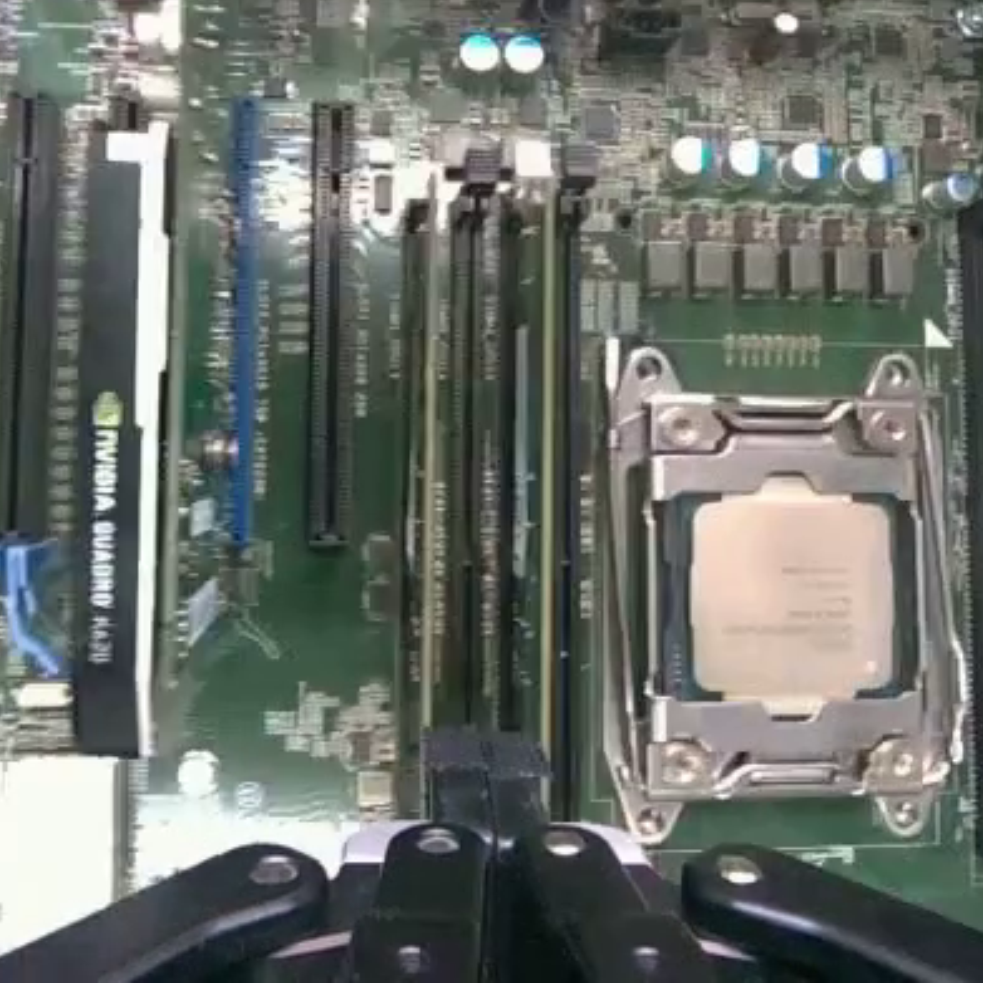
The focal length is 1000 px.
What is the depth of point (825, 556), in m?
0.207
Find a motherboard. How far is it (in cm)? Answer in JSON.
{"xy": [333, 252], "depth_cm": 20.8}
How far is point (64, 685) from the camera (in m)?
0.198
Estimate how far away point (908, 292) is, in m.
0.213
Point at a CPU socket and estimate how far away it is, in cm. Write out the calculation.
Position in the image: (780, 604)
Opposite edges: (783, 398), (783, 795)
Apparent size = 795 - 398 = 397 px
Actual size ~ 8.3 cm
Distance from the camera = focal length * actual size / apparent size = 1000 * 8.3 / 397 = 20.9 cm
